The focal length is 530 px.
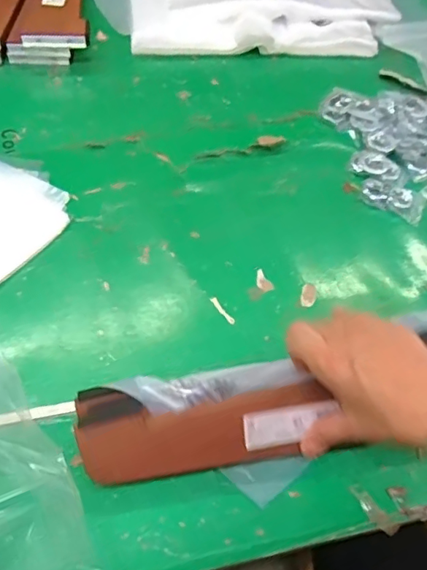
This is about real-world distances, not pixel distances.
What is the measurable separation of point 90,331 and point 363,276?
284 millimetres

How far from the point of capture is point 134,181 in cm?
60.8

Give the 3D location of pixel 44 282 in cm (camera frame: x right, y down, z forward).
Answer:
(-16.9, -0.2, 52.2)

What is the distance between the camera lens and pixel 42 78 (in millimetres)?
691

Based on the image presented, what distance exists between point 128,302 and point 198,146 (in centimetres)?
23.5

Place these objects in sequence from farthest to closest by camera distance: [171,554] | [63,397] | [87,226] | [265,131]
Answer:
1. [265,131]
2. [87,226]
3. [63,397]
4. [171,554]

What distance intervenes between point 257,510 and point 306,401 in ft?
0.321

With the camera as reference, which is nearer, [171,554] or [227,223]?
[171,554]

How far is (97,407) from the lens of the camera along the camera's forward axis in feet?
1.332

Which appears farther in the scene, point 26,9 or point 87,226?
point 26,9

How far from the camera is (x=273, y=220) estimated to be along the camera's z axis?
0.601m

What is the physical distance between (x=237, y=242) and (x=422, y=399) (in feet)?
0.914

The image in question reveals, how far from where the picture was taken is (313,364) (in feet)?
1.282

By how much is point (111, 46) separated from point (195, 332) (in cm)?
44.0

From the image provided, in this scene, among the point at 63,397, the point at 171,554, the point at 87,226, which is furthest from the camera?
the point at 87,226

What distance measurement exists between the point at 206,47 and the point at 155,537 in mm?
610

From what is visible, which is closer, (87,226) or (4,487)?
(4,487)

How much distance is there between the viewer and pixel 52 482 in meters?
0.412

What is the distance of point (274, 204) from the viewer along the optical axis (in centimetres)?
61.1

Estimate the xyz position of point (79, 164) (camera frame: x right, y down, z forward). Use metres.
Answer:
(-0.153, -0.136, 0.615)

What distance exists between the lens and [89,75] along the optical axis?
2.298ft

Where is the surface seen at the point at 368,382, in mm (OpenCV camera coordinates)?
(105, 67, 364)

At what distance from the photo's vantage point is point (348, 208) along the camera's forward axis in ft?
2.017
